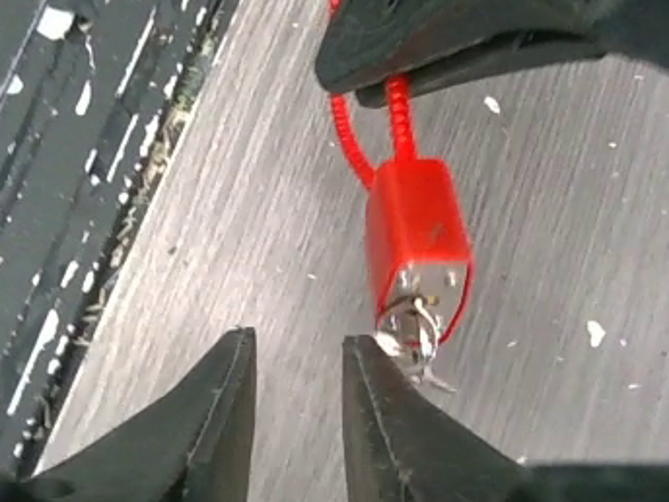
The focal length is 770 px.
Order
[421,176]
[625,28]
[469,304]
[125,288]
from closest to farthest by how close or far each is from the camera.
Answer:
[625,28]
[421,176]
[125,288]
[469,304]

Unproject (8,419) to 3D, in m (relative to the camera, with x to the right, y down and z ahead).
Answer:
(-0.123, 0.063, 0.282)

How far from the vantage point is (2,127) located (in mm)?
295

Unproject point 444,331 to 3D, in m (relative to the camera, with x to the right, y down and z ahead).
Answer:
(0.025, 0.018, 0.173)

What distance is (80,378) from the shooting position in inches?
11.36

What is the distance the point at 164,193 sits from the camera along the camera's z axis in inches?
11.91

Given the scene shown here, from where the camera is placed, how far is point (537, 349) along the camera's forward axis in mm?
320

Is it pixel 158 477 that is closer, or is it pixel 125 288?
pixel 158 477

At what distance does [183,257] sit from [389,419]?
0.700 feet

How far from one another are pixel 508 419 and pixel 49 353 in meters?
0.184

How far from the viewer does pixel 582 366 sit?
1.058 ft

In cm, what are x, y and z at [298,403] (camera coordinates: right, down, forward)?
(-1.4, 6.0, 30.1)

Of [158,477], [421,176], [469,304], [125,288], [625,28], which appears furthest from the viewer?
[469,304]

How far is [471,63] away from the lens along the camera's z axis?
0.176 metres

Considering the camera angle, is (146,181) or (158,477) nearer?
(158,477)

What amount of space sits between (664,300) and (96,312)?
238mm

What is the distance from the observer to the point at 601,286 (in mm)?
329

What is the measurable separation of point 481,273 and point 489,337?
27mm

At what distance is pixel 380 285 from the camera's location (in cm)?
16.8

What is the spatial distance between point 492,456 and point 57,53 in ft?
0.888

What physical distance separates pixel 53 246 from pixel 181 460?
229 millimetres

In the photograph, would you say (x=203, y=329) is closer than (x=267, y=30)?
Yes

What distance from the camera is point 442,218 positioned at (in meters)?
0.163
